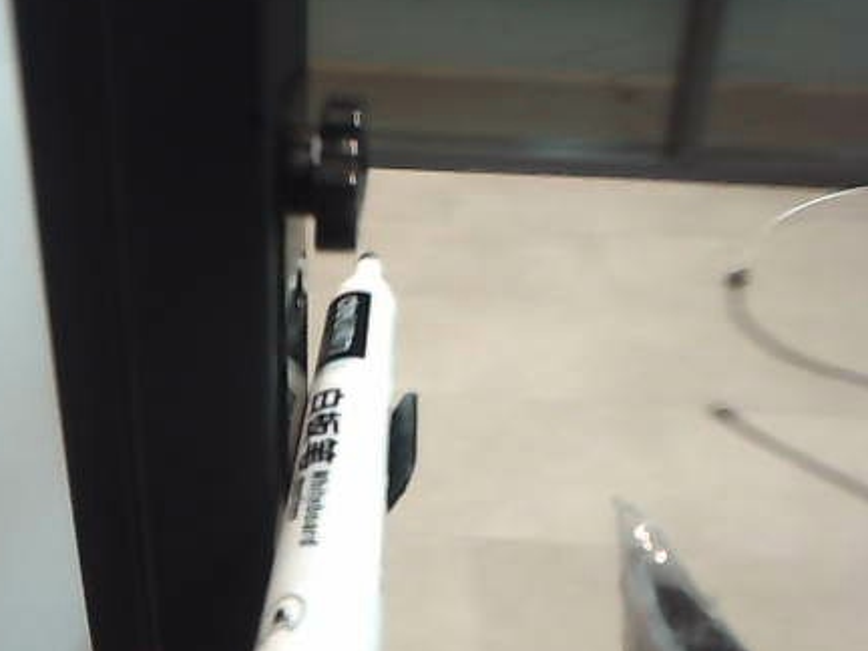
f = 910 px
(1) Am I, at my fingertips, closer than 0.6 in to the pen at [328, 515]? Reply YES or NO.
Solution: NO
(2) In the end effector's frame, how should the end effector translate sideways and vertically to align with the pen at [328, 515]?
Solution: right 0.1 in, down 0.9 in
